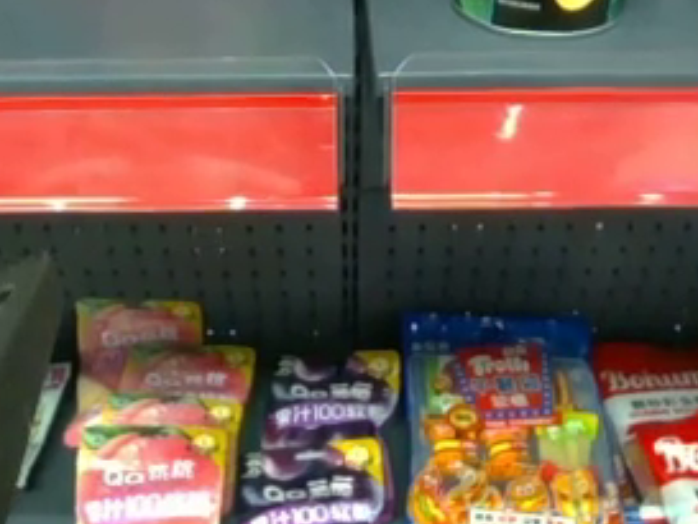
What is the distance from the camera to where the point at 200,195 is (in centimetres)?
28.8

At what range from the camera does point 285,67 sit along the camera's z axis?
0.290m

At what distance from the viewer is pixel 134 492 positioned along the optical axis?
1.957 feet

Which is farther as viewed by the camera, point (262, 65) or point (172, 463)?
point (172, 463)

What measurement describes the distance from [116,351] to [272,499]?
8.36 inches

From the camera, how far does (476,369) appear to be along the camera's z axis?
683 mm

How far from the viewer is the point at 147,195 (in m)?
0.288

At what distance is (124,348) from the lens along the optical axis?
730 millimetres

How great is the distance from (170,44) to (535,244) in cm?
45.4

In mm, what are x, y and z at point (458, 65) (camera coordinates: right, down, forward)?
(37, -67, 290)

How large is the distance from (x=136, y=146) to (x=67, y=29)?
0.235 ft

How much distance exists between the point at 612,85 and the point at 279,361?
1.618 ft

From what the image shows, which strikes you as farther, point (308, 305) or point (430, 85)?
point (308, 305)

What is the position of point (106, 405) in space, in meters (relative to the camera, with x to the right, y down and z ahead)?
(-0.200, 0.119, 0.669)

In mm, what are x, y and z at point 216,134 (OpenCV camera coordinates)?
(-45, -43, 285)

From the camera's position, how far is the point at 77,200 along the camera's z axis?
0.949 ft

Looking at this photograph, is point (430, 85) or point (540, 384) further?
point (540, 384)

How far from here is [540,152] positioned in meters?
0.286

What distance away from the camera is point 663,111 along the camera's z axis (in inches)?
11.17

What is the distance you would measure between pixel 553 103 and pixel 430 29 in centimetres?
6.4

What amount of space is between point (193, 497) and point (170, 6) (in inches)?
14.84
